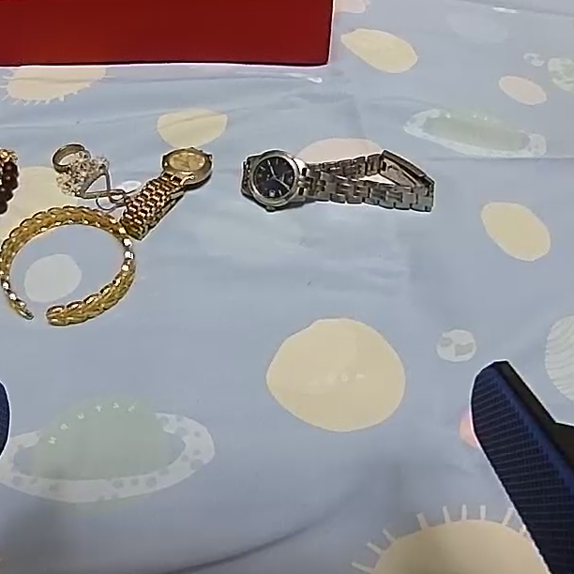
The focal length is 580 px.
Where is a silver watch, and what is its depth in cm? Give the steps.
Location: (334, 178)
Edge pixels: (241, 180), (433, 181)
Size in the image = √((433 - 241)² + (181 - 180)²) = 192 px
Physical size ≈ 8.9 cm
Distance from the camera = focal length × physical size / size in the image = 580 × 8.9 / 192 = 26.9 cm
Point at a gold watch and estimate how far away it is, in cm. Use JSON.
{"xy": [170, 186], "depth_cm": 25.7}
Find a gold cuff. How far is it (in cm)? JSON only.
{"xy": [67, 265], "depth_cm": 23.2}
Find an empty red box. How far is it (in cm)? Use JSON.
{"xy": [142, 31], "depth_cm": 32.2}
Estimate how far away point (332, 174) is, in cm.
26.1
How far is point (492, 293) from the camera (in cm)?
21.2
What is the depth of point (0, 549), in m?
0.15
